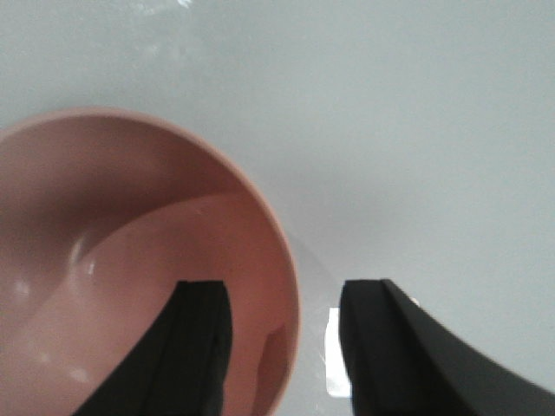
**Depth of point (218, 313) from the viewer, in inches? Reply in plain English.**
3.7 inches from the camera.

**What is the range offset of point (60, 219) behind point (181, 334), in inches? Reply in plain English.**
Close to 3.3 inches.

**Please tell me the depth of point (489, 255) as seen from the camera. Measure in inches. Reply in plain English.**
7.9 inches from the camera.

**Depth reading at point (262, 176), in inches? Reply in plain English.**
Roughly 7.9 inches from the viewpoint.

**Between point (489, 255) and point (218, 313), how far is it, in inches? Reply in plain English.**
Close to 6.0 inches.

